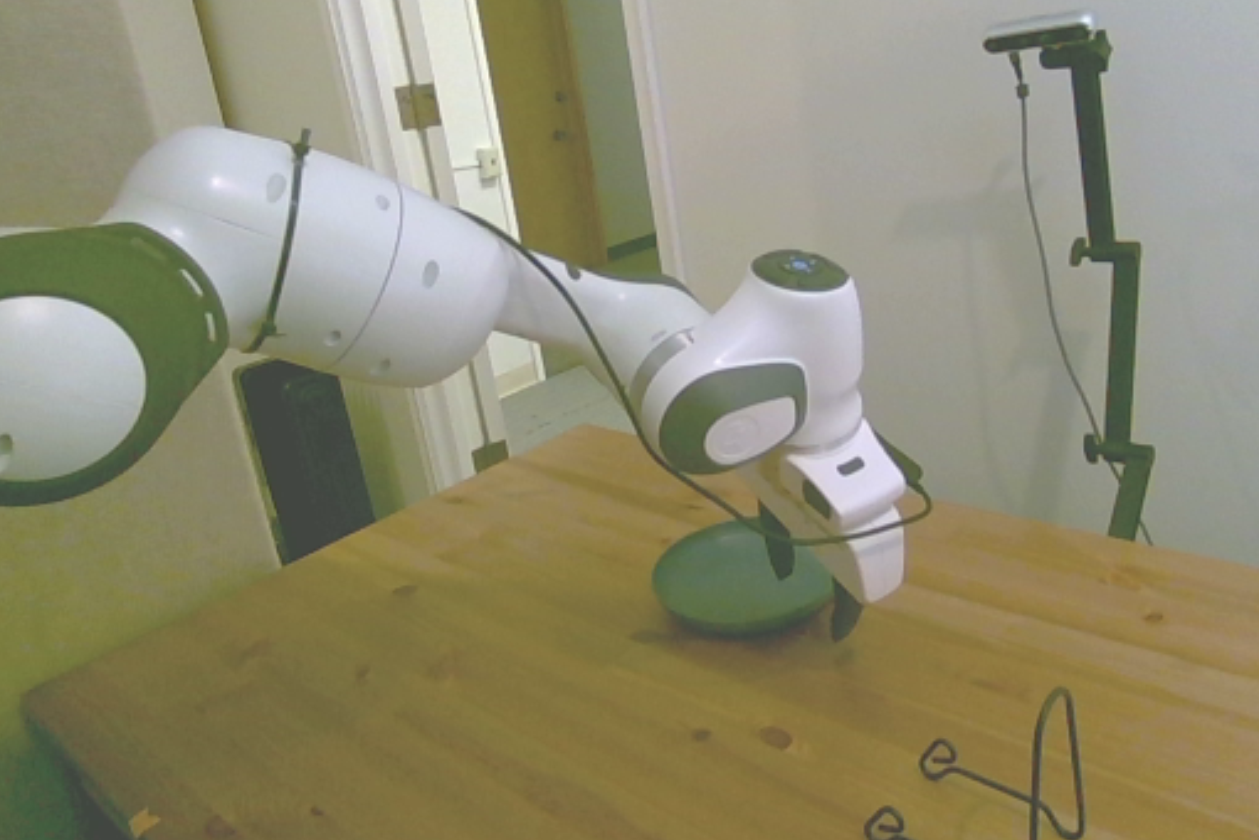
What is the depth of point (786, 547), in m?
0.871
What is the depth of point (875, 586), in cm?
71.9
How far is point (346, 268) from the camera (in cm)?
46.3
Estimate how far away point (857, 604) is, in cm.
79.6
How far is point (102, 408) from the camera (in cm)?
35.9
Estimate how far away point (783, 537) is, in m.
0.863
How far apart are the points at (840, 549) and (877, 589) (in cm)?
3.9
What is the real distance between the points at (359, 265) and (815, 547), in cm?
44.6
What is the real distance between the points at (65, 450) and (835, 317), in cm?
44.3
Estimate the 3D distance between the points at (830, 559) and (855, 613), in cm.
8.0
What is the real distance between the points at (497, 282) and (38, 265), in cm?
21.4
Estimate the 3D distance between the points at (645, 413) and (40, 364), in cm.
36.7
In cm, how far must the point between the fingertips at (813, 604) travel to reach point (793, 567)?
4.1
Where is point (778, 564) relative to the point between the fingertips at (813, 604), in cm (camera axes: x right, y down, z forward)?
-3.0, -3.1, 1.5
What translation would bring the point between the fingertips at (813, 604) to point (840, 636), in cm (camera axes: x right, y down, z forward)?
1.9, 1.4, -4.5
